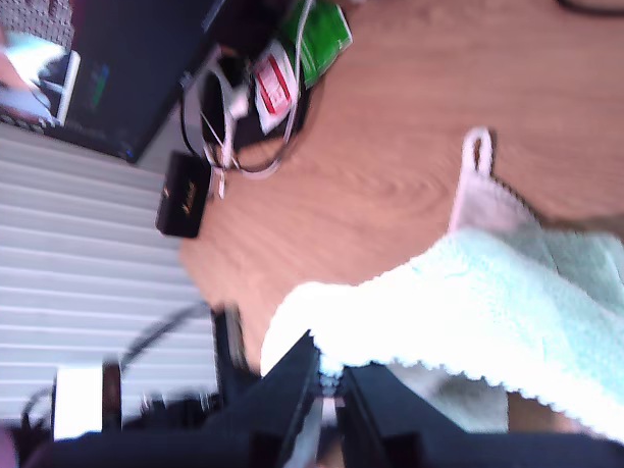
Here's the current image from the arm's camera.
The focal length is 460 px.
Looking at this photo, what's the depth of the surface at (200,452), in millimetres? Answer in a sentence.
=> Relative to the camera, the surface at (200,452) sits at a depth of 54 millimetres.
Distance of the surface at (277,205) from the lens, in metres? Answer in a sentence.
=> In this image, the depth of the surface at (277,205) is roughly 0.622 metres.
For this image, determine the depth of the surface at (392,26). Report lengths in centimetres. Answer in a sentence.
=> The surface at (392,26) lies at roughly 46.6 centimetres from the camera.
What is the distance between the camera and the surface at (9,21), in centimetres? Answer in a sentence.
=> The range from the camera to the surface at (9,21) is 53.6 centimetres.
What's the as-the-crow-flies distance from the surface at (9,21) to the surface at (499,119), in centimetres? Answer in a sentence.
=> The estimated distance from the surface at (499,119) to the surface at (9,21) is 54.6 centimetres.
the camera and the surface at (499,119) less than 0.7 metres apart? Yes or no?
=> yes
